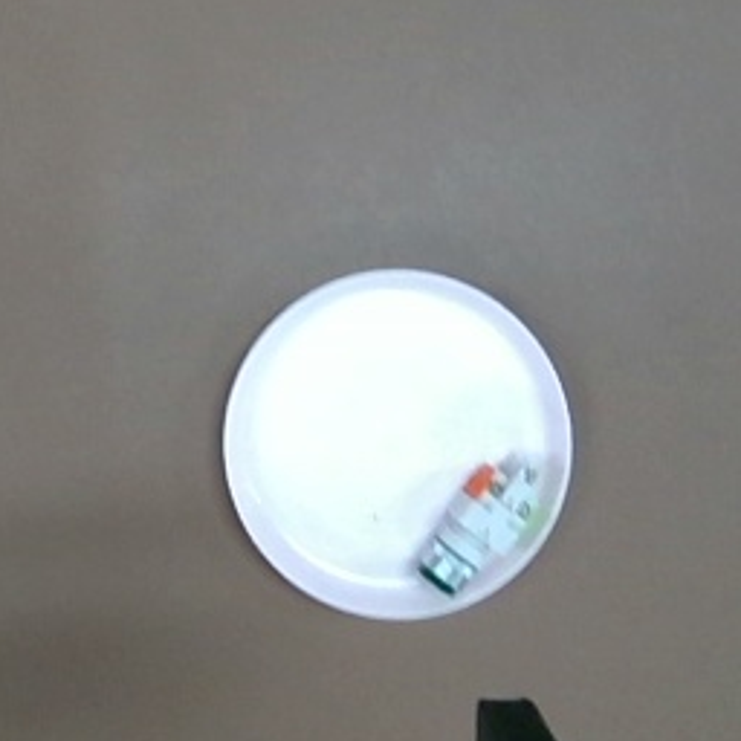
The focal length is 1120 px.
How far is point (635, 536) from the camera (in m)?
0.610
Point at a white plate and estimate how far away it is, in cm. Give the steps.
Position in the image: (397, 377)
Endpoints: (224, 444), (571, 444)
Size in the image = 571 − 224 = 347 px
Physical size ≈ 18.6 cm
Depth = focal length × physical size / size in the image = 1120 × 18.6 / 347 = 60.0 cm
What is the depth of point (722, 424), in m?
0.609
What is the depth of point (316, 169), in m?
0.618
